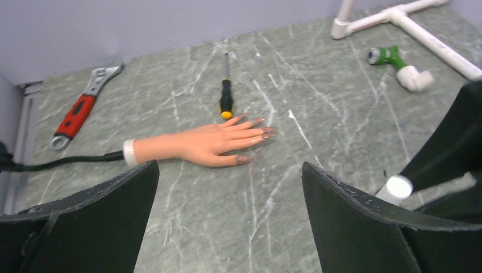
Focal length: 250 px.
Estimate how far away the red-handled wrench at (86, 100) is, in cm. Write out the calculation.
True size: about 23.4 cm
Edge pixels: (51, 148), (113, 63)
Size in the image = sqrt((113 - 51)^2 + (148 - 63)^2) = 105 px
Depth = focal length * true size / size in the image = 250 * 23.4 / 105 = 55.7 cm
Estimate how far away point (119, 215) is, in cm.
9.8
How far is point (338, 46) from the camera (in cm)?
62.0
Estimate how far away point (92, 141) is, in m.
0.47
